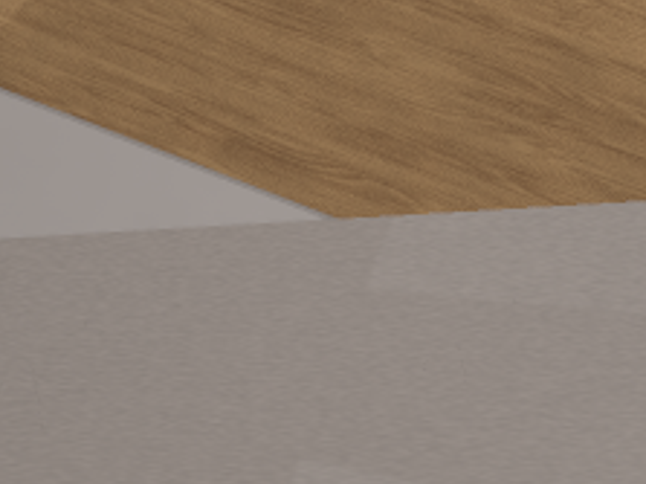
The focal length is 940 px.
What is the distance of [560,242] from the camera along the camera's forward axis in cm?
43.9

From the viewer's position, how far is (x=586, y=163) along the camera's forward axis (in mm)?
1099

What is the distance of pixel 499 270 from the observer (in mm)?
444

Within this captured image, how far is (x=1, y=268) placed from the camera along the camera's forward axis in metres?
0.48

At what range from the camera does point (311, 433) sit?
45.7 cm

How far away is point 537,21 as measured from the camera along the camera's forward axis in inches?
43.66
